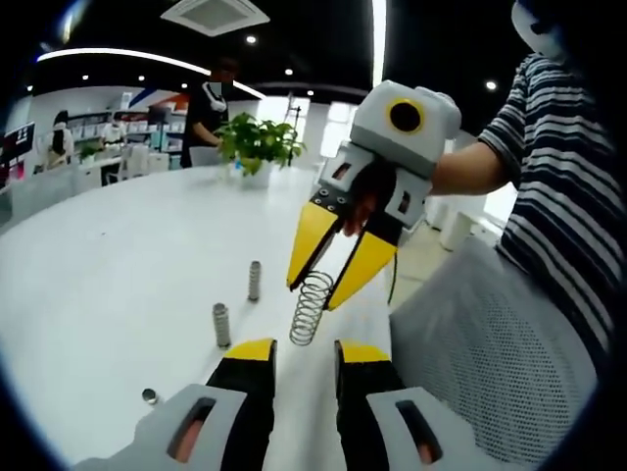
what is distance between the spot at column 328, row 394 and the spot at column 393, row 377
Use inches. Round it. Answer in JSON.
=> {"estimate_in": 5}
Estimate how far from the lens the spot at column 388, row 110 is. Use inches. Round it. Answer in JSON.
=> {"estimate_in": 5}
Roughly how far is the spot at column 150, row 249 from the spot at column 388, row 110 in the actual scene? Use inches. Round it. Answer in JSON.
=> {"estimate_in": 16}
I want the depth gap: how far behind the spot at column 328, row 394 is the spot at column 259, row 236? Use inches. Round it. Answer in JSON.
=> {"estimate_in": 11}
